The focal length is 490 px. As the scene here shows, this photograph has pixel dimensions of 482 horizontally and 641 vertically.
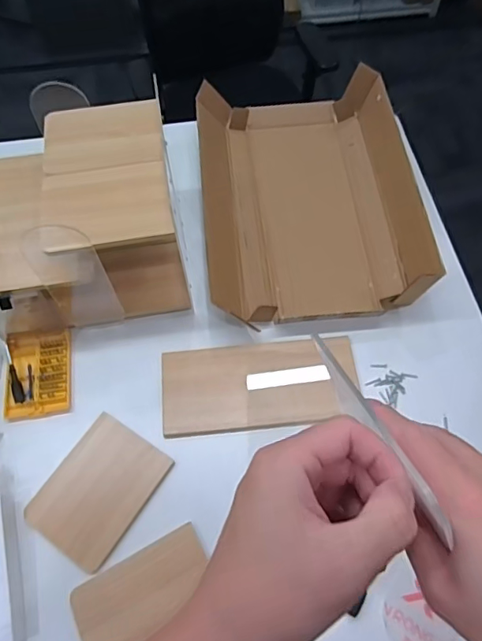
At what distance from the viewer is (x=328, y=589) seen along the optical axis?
0.669 ft

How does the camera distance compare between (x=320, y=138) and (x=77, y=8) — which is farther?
(x=77, y=8)

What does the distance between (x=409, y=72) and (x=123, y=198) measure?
1.828 meters

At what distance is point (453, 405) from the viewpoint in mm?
843

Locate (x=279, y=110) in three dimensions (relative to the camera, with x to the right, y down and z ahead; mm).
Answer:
(91, -496, 1148)

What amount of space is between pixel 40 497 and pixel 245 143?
84.3 centimetres

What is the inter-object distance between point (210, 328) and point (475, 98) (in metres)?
1.842

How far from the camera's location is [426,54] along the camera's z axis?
2.102m

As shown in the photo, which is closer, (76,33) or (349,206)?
(349,206)

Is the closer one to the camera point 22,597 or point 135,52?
point 22,597

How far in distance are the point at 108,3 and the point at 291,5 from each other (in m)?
0.880

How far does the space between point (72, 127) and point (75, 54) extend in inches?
70.64

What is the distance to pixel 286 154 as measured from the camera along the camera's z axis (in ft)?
3.690

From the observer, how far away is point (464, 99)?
209.4 centimetres

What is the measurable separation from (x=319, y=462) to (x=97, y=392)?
2.277 feet

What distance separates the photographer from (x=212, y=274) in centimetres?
88.7

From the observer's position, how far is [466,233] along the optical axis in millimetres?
1835

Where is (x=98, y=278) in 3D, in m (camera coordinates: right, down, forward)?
(-0.235, -0.069, 0.804)

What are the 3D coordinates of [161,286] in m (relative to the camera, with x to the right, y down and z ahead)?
(-0.149, -0.064, 0.914)

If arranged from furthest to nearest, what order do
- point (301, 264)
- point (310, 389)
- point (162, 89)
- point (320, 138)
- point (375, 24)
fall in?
point (375, 24) > point (162, 89) > point (320, 138) > point (301, 264) > point (310, 389)

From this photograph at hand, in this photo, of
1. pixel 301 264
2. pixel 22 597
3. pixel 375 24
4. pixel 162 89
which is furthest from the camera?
pixel 375 24

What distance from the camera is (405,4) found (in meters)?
2.300

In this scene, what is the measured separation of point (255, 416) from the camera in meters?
0.834
